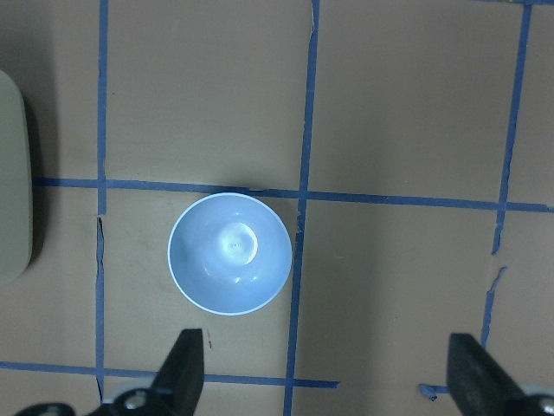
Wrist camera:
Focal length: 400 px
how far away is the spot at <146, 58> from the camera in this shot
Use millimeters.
464 millimeters

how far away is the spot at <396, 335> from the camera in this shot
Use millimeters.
505 millimeters

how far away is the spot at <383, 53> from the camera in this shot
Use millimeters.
461 millimeters

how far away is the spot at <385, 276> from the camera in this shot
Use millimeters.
495 millimeters

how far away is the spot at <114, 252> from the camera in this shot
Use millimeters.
495 millimeters

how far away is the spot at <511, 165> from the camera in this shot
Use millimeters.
476 millimeters

